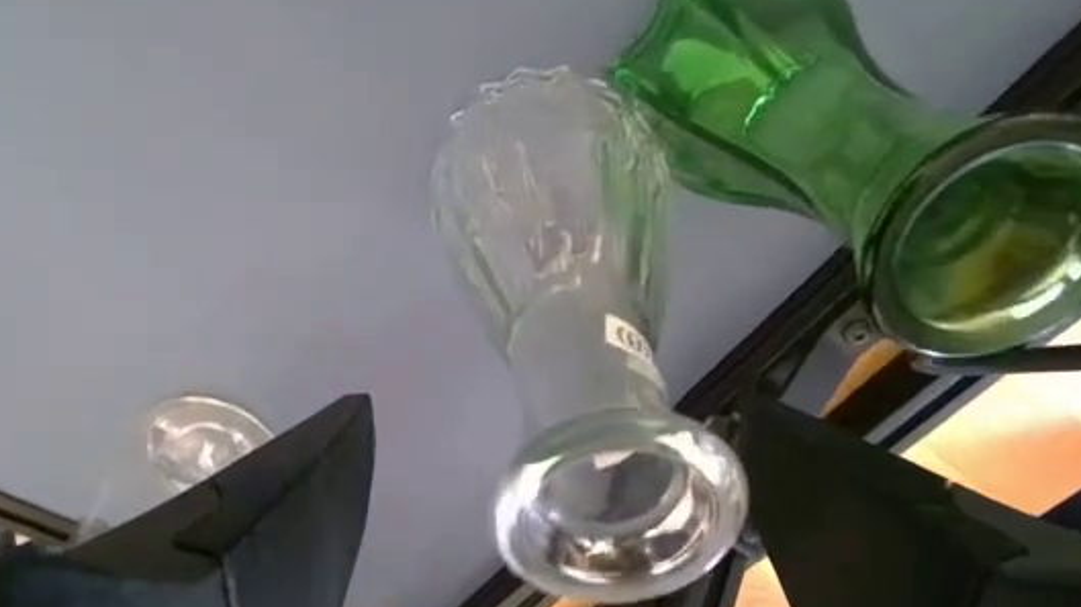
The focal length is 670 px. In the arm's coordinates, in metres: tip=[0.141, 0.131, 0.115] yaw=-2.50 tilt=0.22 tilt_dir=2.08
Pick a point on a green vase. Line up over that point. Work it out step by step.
Green vase: at (981, 207)
Spot straight below the gripper: (567, 418)
Offset right in the picture ≈ 0.057 m
Offset up in the picture ≈ 0.036 m
Picture right, in the arm's axes = (cos(yaw), sin(yaw)) = (cos(-2.50), sin(-2.50)) = (-0.801, -0.598)
Picture up, in the arm's axes = (-sin(yaw), cos(yaw)) = (0.598, -0.801)
Move = offset right · picture right + offset up · picture up = 0.057 · (-0.801, -0.598) + 0.036 · (0.598, -0.801) = (-0.024, -0.063) m
New position = tip + move = (0.141, 0.131) + (-0.024, -0.063) = (0.117, 0.068) m
Distance to move = √((-0.024)² + (-0.063)²) = 0.067 m
Lined up already (within 0.02 m)? 0.067 ≥ 0.02, so no
